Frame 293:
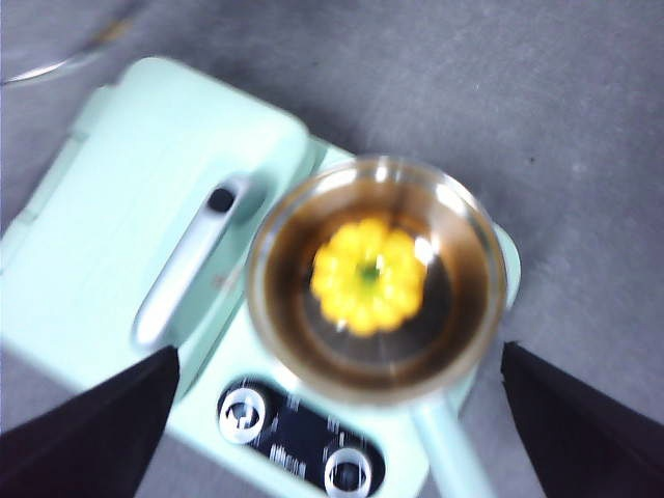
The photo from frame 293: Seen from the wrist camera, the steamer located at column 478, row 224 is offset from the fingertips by 7.8 centimeters right.
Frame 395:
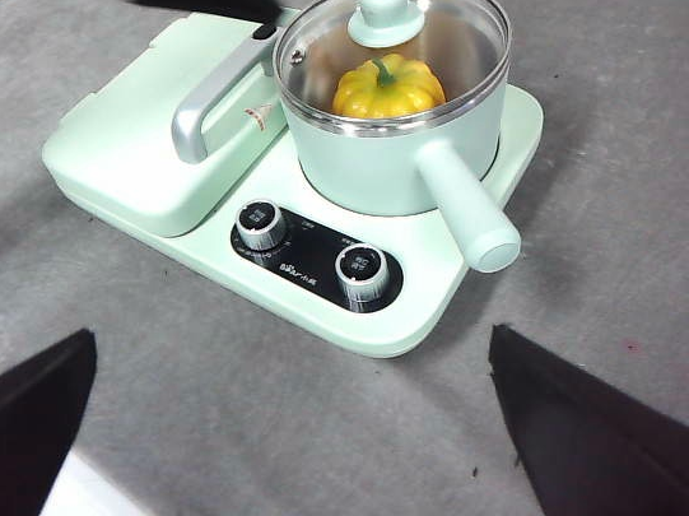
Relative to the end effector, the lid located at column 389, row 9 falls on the right.
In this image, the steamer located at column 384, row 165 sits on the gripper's right.
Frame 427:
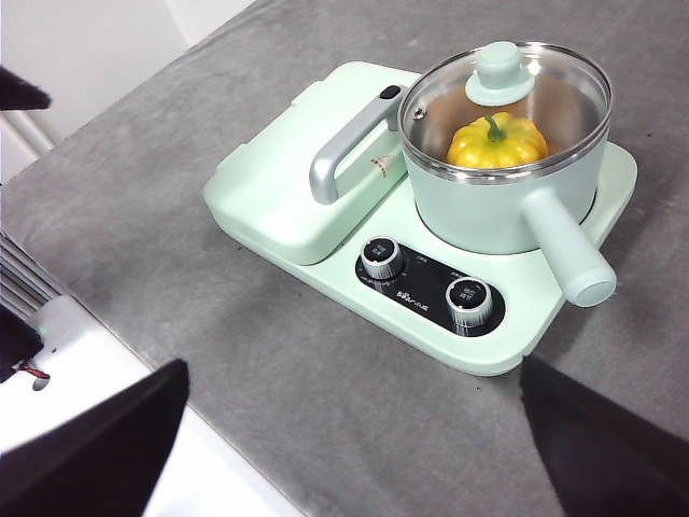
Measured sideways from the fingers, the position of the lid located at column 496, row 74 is 9.8 centimeters right.
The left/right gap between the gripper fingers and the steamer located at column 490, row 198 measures 9.8 centimeters right.
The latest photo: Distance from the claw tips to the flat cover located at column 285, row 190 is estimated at 35.5 centimeters.
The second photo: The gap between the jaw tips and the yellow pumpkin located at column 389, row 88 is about 32.0 centimeters.
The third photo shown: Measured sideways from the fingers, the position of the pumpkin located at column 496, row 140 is 11.9 centimeters right.
